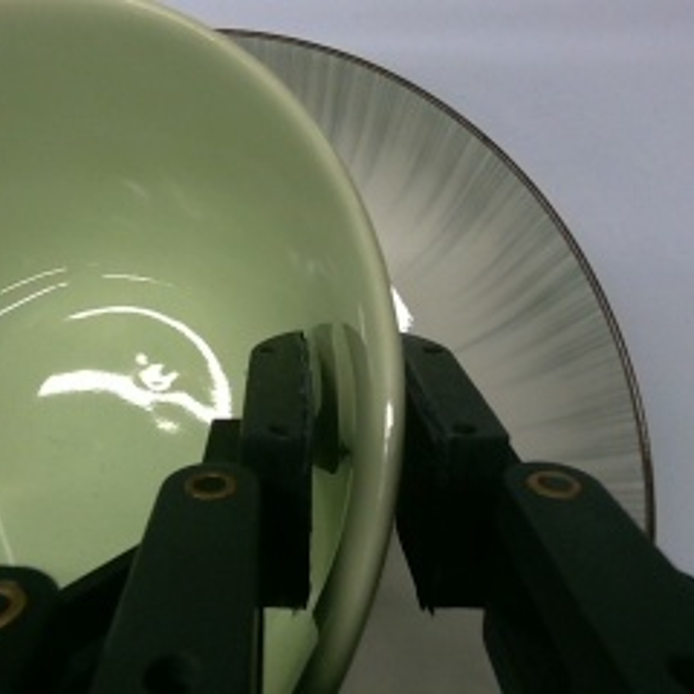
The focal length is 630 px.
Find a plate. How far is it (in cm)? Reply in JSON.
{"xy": [521, 290], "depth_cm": 11.3}
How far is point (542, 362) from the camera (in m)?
0.110
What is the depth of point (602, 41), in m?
0.142
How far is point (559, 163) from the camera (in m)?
0.136
